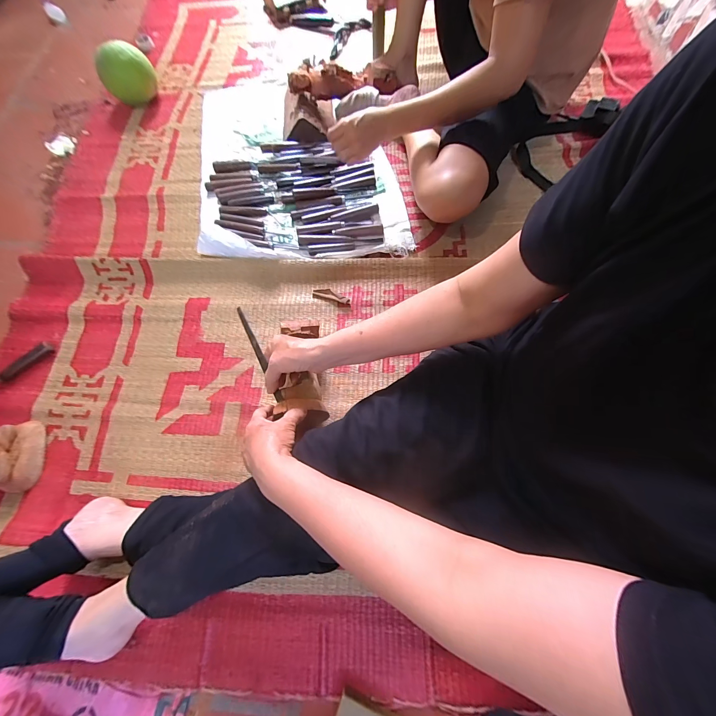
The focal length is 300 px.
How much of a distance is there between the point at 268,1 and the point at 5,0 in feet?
2.891

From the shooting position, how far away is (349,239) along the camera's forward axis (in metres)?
0.673

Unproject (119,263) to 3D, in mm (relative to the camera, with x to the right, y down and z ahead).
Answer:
(-509, -201, 644)

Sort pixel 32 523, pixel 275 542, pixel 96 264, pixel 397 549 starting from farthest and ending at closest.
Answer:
1. pixel 96 264
2. pixel 32 523
3. pixel 275 542
4. pixel 397 549

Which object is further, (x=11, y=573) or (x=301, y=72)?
(x=301, y=72)

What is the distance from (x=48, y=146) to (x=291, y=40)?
0.725 metres

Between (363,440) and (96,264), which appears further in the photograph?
(96,264)

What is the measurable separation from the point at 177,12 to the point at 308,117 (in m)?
0.690

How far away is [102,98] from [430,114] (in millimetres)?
922

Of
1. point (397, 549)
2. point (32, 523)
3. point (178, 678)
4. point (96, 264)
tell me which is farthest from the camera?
point (96, 264)

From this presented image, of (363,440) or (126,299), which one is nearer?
(363,440)

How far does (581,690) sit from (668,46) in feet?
4.549

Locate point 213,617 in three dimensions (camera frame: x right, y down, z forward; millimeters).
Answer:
(-218, 391, 456)

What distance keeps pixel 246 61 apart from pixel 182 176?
44.6 centimetres

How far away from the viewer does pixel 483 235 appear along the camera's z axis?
2.211ft

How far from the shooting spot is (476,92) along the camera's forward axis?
542 mm

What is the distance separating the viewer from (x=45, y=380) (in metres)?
0.592

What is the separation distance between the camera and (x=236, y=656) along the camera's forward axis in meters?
0.439

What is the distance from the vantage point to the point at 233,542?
0.354 m

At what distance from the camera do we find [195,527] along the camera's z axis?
0.377 meters

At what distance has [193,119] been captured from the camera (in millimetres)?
809

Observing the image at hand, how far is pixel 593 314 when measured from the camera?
20.7 cm

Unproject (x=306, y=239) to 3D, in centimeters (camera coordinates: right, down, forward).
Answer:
(-11.4, -26.4, 67.2)
